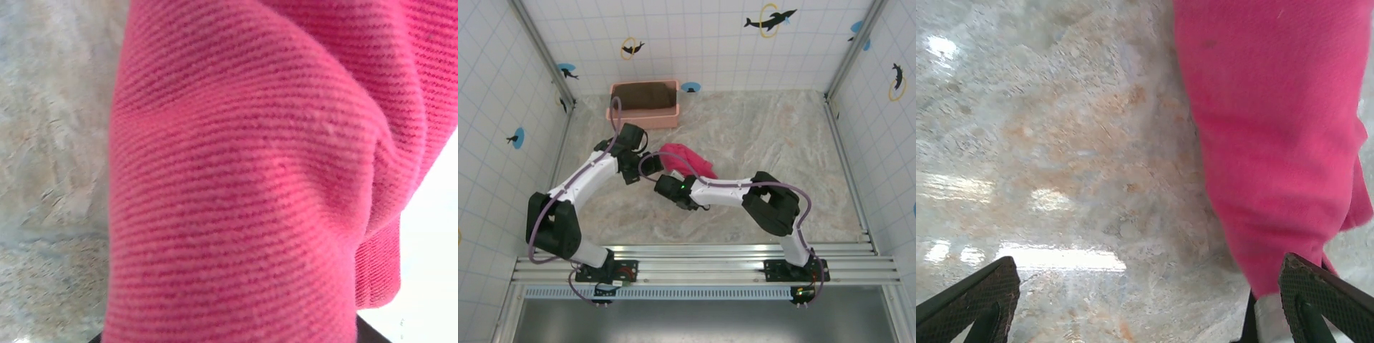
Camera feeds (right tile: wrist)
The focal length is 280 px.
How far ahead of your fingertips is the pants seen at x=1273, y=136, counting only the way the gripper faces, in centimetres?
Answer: Roughly 6.4 cm
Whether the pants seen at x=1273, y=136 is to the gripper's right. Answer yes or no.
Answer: Yes
